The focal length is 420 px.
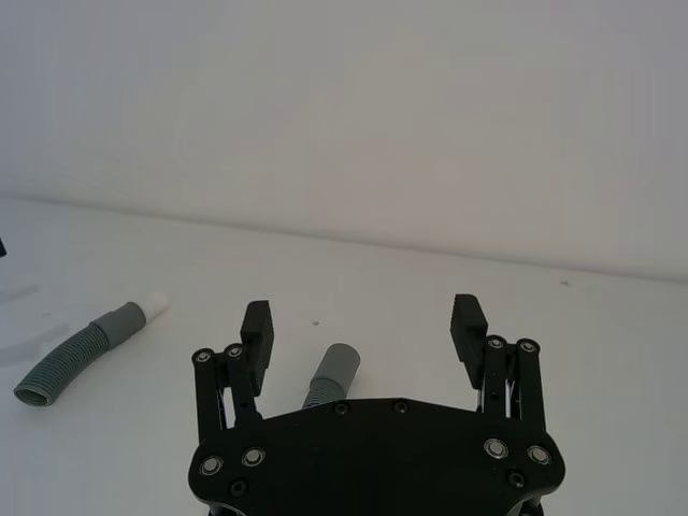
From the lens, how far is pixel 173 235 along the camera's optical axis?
0.517 meters

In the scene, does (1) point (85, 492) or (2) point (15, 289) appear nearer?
(1) point (85, 492)

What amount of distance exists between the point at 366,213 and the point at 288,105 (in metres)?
0.147

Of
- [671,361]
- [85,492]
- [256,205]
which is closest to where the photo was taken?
[85,492]

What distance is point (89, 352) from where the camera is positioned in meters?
0.318

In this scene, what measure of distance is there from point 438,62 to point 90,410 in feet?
1.329

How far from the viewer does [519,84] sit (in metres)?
0.385

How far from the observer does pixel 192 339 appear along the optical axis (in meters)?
0.366

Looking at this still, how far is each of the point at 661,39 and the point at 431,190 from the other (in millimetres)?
230

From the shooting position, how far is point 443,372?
35.3 cm

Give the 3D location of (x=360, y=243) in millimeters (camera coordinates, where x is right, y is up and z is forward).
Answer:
(18, 18, 519)

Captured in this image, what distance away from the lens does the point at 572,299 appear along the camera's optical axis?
0.439 metres

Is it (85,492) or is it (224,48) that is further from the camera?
(224,48)

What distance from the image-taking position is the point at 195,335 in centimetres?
37.0

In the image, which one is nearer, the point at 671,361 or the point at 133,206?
the point at 671,361

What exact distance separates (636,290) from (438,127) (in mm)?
279

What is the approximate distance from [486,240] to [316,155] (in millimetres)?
215

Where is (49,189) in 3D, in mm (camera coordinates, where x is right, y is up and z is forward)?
(-405, 93, 572)

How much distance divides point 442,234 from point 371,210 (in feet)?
0.287

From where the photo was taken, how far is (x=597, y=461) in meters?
0.283

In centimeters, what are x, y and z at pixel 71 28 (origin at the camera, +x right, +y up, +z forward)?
(-29.0, 24.3, 44.2)

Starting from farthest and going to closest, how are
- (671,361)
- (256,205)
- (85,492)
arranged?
(256,205) → (671,361) → (85,492)

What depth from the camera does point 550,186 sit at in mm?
432
